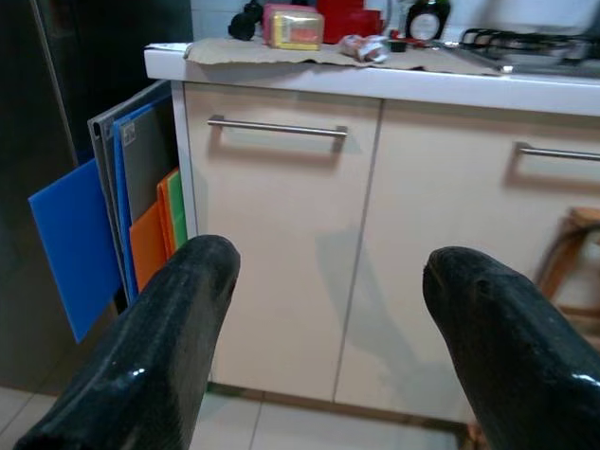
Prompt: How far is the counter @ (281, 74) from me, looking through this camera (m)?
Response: ~0.496 metres

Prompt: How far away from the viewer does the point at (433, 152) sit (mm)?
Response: ~527 millimetres

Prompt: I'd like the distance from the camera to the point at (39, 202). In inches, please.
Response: ~19.1 inches

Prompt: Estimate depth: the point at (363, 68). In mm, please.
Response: ~477 millimetres

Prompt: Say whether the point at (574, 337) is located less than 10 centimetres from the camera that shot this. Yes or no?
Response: yes

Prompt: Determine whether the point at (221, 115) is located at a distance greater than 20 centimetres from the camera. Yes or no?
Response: yes

